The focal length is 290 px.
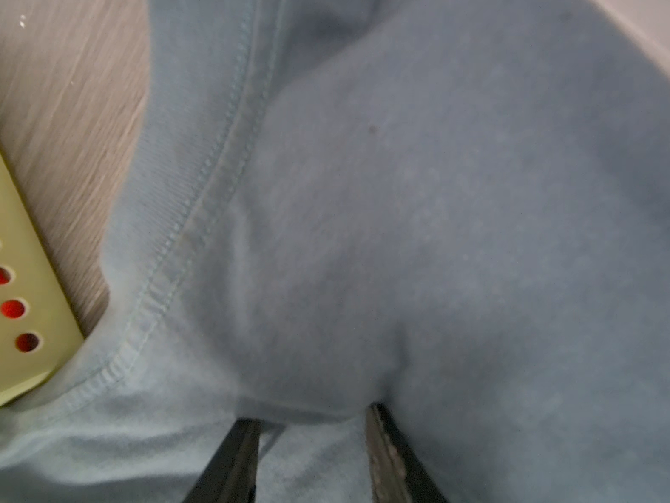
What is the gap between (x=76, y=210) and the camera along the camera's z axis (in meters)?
0.13

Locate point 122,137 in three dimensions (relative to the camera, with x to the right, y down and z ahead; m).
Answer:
(-0.093, -0.047, 0.120)

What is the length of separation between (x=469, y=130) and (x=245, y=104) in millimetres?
66

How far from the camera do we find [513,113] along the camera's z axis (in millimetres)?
82

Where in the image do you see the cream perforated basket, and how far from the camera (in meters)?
(40, 287), 0.121 meters

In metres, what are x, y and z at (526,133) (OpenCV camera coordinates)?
(0.052, -0.030, 0.081)

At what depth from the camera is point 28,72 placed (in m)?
0.13

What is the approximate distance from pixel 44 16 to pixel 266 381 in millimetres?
187

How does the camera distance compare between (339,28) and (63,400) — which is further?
(63,400)

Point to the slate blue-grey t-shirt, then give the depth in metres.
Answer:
(455, 216), 0.084 metres

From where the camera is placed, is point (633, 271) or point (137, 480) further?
point (137, 480)

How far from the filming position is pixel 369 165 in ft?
0.28

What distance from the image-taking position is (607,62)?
0.261 ft

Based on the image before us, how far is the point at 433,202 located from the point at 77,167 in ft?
0.51

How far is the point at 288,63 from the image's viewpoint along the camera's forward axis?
85 mm

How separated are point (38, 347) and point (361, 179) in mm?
148

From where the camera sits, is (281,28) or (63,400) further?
(63,400)

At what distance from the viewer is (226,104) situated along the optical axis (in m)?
0.09

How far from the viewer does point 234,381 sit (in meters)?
0.10
